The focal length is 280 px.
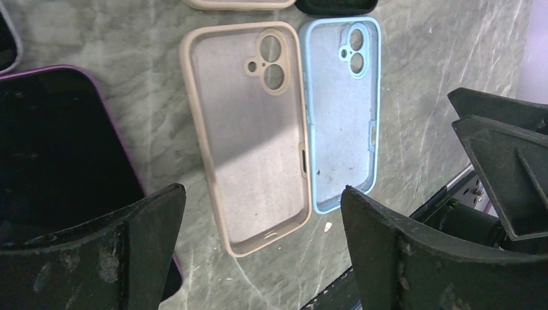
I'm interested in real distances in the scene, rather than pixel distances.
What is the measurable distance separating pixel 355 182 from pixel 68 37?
0.759ft

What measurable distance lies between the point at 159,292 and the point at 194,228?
0.068 m

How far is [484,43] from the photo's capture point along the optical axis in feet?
1.130

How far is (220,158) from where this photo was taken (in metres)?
0.178

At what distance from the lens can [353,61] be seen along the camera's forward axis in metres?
0.223

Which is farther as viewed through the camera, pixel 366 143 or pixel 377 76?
pixel 366 143

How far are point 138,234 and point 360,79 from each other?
199 millimetres

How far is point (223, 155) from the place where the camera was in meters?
0.178

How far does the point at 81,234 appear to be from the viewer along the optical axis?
8.1 cm

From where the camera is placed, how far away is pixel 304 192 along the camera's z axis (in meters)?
0.226

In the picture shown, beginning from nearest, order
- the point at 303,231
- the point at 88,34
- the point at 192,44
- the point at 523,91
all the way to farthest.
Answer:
the point at 88,34 < the point at 192,44 < the point at 303,231 < the point at 523,91

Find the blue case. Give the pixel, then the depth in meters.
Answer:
(342, 110), 0.228 meters

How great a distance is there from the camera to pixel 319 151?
22.6 centimetres

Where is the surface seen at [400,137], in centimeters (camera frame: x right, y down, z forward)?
(13.4, -2.1, 29.2)

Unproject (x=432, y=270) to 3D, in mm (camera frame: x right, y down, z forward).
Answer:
(36, 26, 63)

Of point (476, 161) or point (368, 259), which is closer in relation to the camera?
point (368, 259)

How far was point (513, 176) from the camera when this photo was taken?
0.558ft

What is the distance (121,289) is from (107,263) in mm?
13
